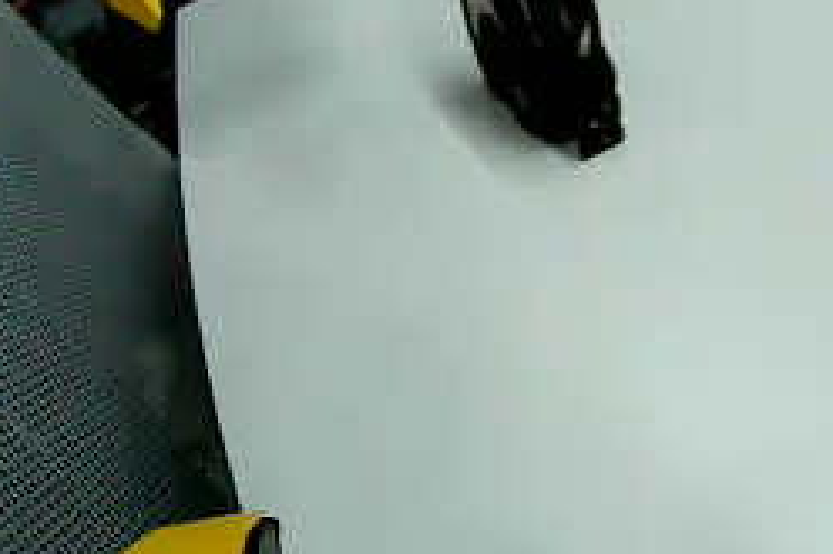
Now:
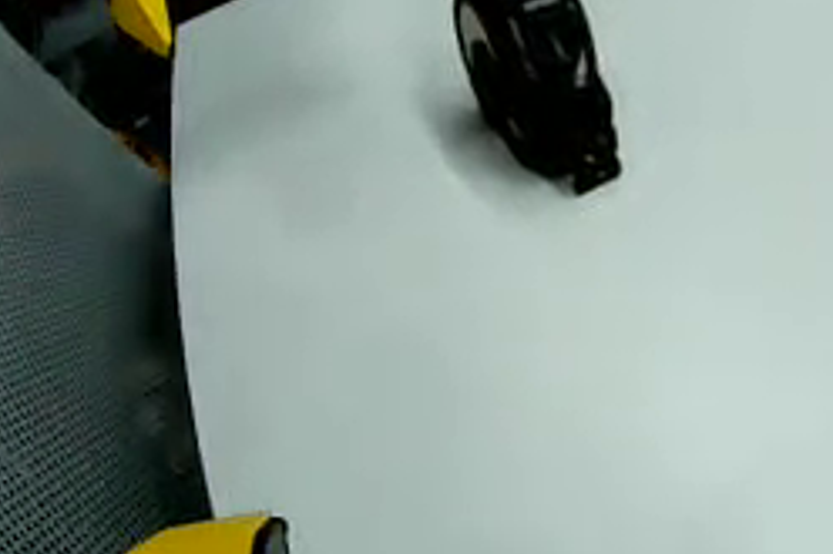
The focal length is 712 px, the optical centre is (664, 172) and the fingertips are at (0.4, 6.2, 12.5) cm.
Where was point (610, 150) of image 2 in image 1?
[614, 117]
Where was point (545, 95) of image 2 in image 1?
[550, 64]
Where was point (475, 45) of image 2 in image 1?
[481, 17]
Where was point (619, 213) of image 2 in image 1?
[623, 186]
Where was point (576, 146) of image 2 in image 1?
[580, 112]
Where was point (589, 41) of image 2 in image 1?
[593, 12]
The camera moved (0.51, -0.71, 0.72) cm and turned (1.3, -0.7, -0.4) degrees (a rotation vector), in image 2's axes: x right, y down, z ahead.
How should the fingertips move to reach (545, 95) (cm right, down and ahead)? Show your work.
In image 1: (550, 64)
Lens distortion: small
With the camera's turn undone = (550, 64) rotated by (-1.3, 0.7, 0.4) degrees = (560, 80)
Disparity in x = 560 − 545 = 15 px
Pixels from centre = 560 − 664 = -104 px
Depth = (focal length × move right − pixels from centre × move ahead) ÷ disparity = (712 × 0.51 − (-104) × 0.72) ÷ 15 = (363.12 − (-74.88)) ÷ 15 = 438 ÷ 15 = 29.2 cm
Right of the camera = (x − centre x) × depth ÷ focal length = (545 − 664) × 29.2 ÷ 712 = -4.9 cm
Down from the camera = (y − centre y) × depth ÷ focal length = (95 − 172) × 29.2 ÷ 712 = -3.2 cm
From the fingertips = (right, down, depth) − fingertips = (-4.9, -3.2, 29.2) − (0.4, 6.2, 12.5) = (-5.3, -9.4, 16.7) cm
Would the fingertips close on that exact spot? no
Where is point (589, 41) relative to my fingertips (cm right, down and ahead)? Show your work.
In image 1: (593, 12)
Lens distortion: small
With the camera's turn undone = (593, 12) rotated by (-1.3, 0.7, 0.4) degrees = (603, 29)
Disparity in x = 603 − 589 = 14 px
Pixels from centre = 603 − 664 = -61 px
Depth = (focal length × move right − pixels from centre × move ahead) ÷ disparity = (712 × 0.51 − (-61) × 0.72) ÷ 14 = (363.12 − (-43.92)) ÷ 14 = 407.04 ÷ 14 = 29.1 cm
Right of the camera = (x − centre x) × depth ÷ focal length = (589 − 664) × 29.1 ÷ 712 = -3.1 cm
Down from the camera = (y − centre y) × depth ÷ focal length = (41 − 172) × 29.1 ÷ 712 = -5.4 cm
From the fingertips = (right, down, depth) − fingertips = (-3.1, -5.4, 29.1) − (0.4, 6.2, 12.5) = (-3.5, -11.6, 16.6) cm
Would the fingertips close on that exact spot? no
